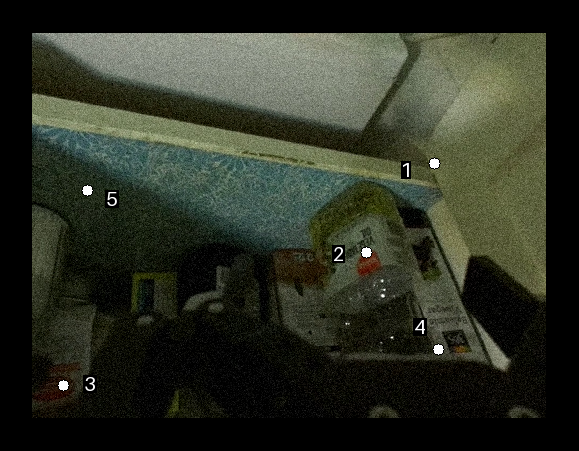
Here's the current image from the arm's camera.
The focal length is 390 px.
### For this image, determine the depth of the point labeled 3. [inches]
12.6

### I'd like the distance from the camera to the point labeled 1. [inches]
13.9

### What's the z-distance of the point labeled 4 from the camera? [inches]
12.7

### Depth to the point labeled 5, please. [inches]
12.1

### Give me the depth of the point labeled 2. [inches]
12.5

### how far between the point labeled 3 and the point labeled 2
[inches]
10.7

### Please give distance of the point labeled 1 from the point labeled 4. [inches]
6.3

